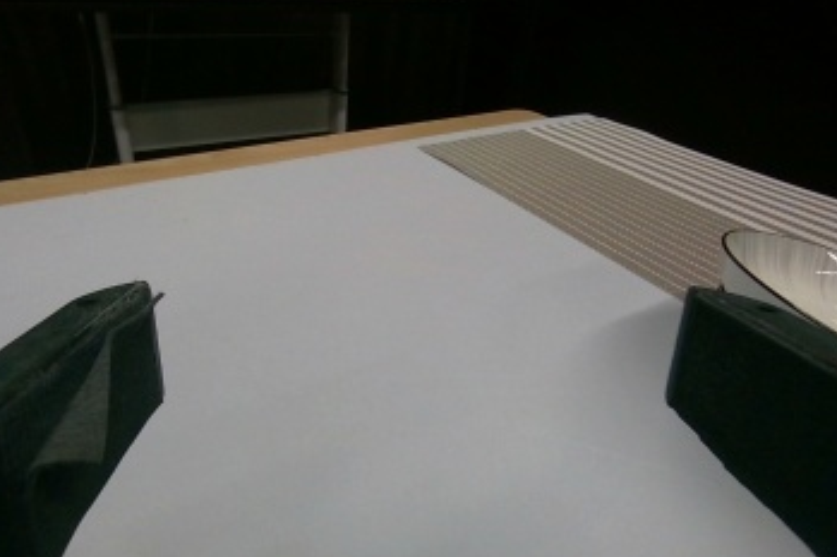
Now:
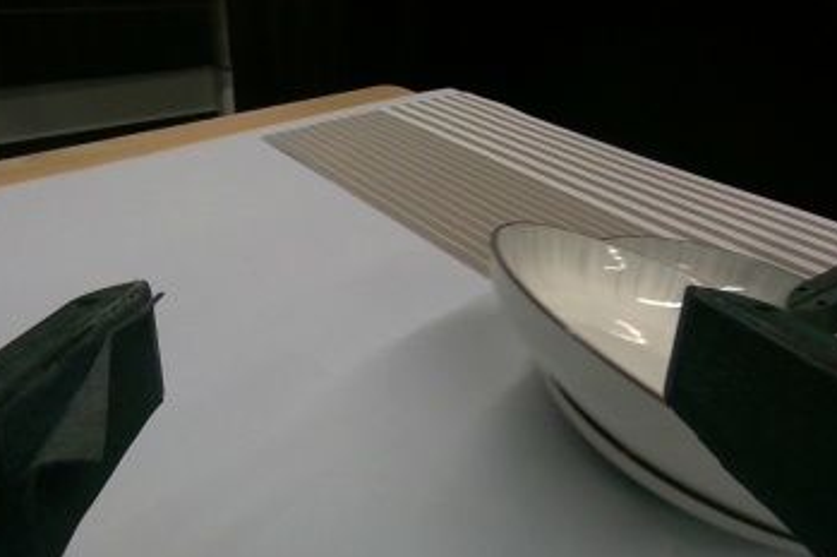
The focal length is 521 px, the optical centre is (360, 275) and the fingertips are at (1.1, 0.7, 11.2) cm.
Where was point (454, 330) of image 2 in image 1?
[622, 341]
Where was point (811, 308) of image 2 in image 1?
out of view
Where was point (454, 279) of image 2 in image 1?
[626, 290]
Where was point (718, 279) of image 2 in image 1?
out of view
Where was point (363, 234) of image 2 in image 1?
[526, 238]
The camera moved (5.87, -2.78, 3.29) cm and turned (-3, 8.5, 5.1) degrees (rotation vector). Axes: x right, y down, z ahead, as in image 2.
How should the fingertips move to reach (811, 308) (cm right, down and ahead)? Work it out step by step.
Match in image 1: out of view, so can't triangulate
Depth ≈ 23.5 cm
Right of the camera ≈ 20.6 cm
Down from the camera ≈ 1.5 cm
From the fingertips = (right, down, depth) - fingertips = (20.6, 1.5, 23.5) - (1.1, 0.7, 11.2) = (19.5, 0.8, 12.3) cm
Between the fingers? no
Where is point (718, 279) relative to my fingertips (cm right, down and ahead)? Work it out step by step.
Match in image 1: out of view, so can't triangulate
Depth ≈ 28.1 cm
Right of the camera ≈ 19.5 cm
Down from the camera ≈ 0.2 cm
From the fingertips = (right, down, depth) - fingertips = (19.5, 0.2, 28.1) - (1.1, 0.7, 11.2) = (18.4, -0.5, 16.9) cm
Between the fingers? no
